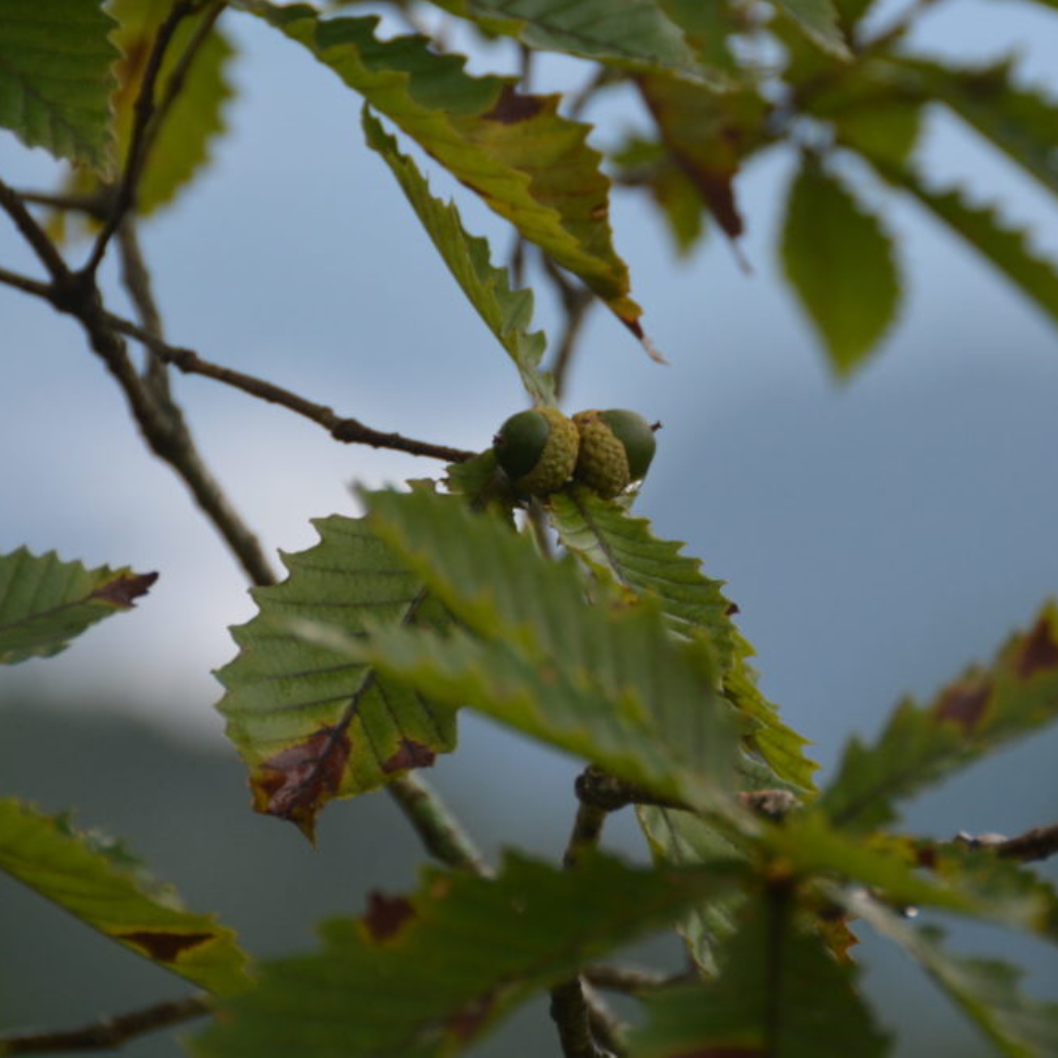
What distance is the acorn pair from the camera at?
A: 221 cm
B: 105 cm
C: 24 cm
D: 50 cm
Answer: D: 50 cm
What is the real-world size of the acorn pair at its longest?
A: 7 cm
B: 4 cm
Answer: B: 4 cm
